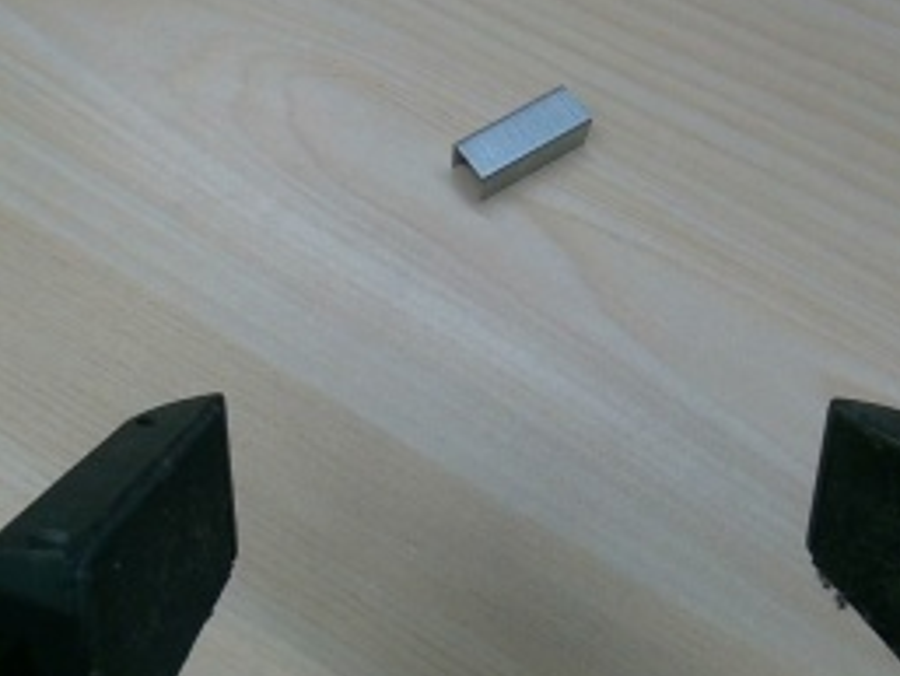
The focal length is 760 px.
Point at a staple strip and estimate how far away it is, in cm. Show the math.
Pixel: (520, 141)
Endpoints: (509, 116), (537, 169)
Apparent size = sqrt((537 - 509)**2 + (169 - 116)**2) = 60 px
Actual size ~ 1.4 cm
Distance from the camera = focal length * actual size / apparent size = 760 * 1.4 / 60 = 17.7 cm
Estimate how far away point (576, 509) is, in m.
0.167
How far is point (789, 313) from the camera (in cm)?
18.4
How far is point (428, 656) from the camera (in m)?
0.157
